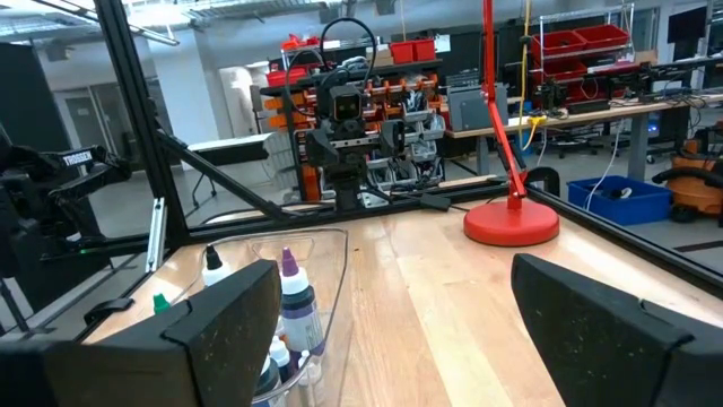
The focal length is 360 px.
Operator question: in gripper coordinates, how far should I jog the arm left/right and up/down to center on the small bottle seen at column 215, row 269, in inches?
You'd move 6.5 inches to the left and 5.4 inches down.
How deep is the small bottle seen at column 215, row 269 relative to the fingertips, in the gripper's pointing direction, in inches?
The small bottle seen at column 215, row 269: 9.0 inches.
